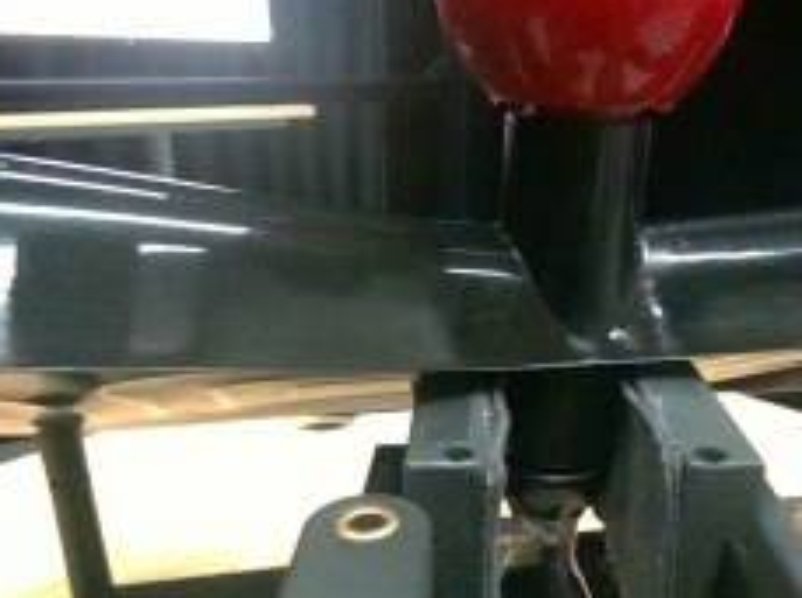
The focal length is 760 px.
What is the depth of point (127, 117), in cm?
113.4
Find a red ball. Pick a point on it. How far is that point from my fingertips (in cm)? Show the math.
Where the fingertips would meet: at (545, 432), depth: about 11.4 cm
Red ball: at (590, 40), depth: about 7.9 cm
Forward = object depth - fingertip depth = 7.9 - 11.4 = -3.5 cm
Right of the fingertips: about 0.2 cm
Down from the fingertips: about -4.3 cm
Distance = sqrt(forward^2 + right^2 + down^2) = sqrt((-3.5)^2 + 0.2^2 + (-4.3)^2) = 5.5 cm
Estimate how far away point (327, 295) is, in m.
0.081
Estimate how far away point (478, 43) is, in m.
0.084
